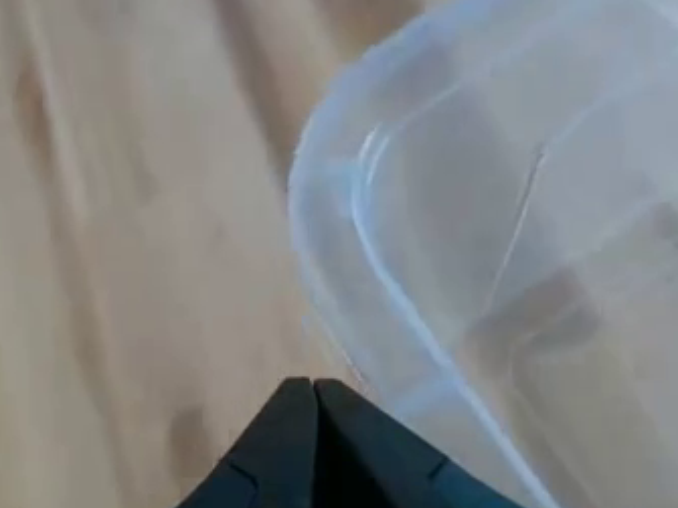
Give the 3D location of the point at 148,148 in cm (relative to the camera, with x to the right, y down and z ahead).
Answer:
(-8.4, -4.6, 28.5)

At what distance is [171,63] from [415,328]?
16.5 cm

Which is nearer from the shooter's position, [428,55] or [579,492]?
[579,492]

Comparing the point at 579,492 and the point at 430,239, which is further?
the point at 430,239

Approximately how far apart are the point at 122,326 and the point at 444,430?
12.9 cm

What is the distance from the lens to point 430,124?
0.279 metres

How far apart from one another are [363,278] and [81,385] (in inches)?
4.65

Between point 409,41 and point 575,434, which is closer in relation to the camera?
point 575,434

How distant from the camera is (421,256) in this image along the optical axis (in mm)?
258

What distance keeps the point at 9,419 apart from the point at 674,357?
0.809ft

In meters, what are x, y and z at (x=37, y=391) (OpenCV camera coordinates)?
(-0.120, 0.055, 0.247)

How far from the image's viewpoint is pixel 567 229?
0.847 feet

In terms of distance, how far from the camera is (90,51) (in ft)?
1.011

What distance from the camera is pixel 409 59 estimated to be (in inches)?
11.48

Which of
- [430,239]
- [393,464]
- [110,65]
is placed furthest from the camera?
[110,65]

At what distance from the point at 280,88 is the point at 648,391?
18.6 centimetres

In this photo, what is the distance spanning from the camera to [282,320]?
0.826 feet

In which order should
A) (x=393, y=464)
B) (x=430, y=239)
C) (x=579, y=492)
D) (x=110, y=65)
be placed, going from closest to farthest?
(x=393, y=464), (x=579, y=492), (x=430, y=239), (x=110, y=65)

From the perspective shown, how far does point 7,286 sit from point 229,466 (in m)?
0.233

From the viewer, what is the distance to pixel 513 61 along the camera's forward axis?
0.287 metres

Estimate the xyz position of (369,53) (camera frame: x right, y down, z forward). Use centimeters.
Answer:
(1.2, -8.7, 29.5)

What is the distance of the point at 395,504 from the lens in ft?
0.213

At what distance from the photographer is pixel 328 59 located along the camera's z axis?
29.5cm
